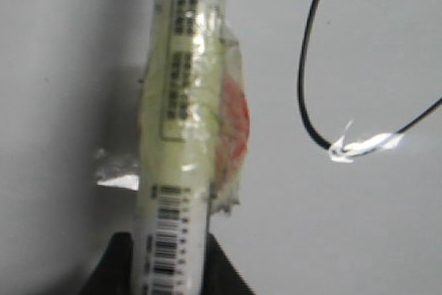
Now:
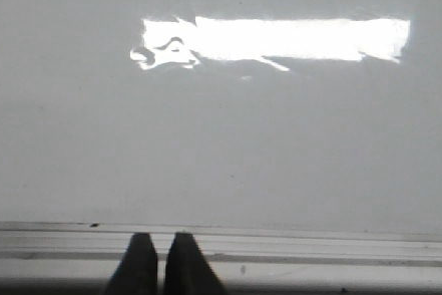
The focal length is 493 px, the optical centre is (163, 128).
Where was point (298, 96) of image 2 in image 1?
out of view
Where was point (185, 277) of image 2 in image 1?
on the gripper
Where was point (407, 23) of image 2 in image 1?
out of view
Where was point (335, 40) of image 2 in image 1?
out of view
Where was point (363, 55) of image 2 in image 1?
out of view
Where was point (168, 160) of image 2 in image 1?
out of view
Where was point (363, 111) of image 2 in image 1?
out of view
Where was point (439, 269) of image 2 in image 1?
out of view
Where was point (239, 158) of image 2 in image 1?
out of view
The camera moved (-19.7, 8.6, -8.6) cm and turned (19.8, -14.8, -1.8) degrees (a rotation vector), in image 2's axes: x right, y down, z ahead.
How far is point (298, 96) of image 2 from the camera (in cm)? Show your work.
Match in image 1: out of view, so can't triangulate
Depth ≈ 18.3 cm
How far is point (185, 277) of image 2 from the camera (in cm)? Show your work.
Match in image 1: it moves with the camera, so can't triangulate
Depth ≈ 9.1 cm
